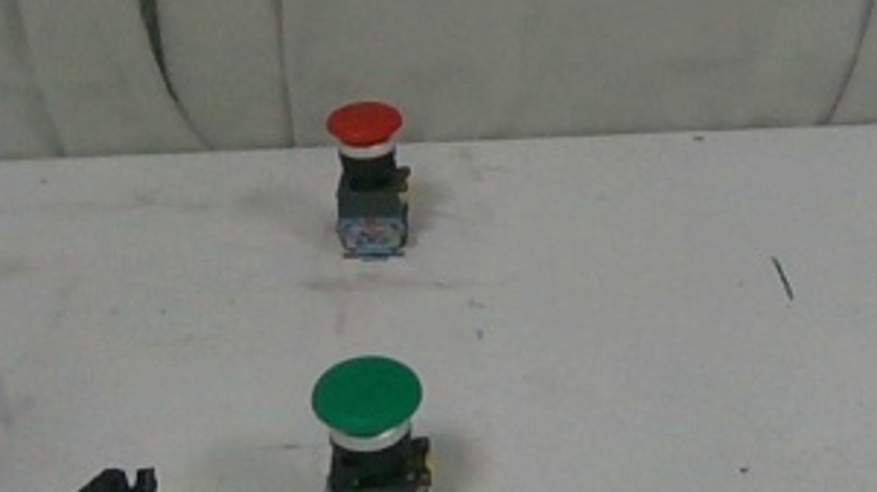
In the image, should the green button seen at x=368, y=397 move up or down to reach the red-capped button seen at x=362, y=126?
=> Up.
How does the red-capped button seen at x=362, y=126 compare with the green button seen at x=368, y=397 in distance from the camera? Answer closer or farther.
=> Farther.
Considering the gripper fingers open to 7cm, is the green button seen at x=368, y=397 too wide to fit between them? Yes or no?
=> No.
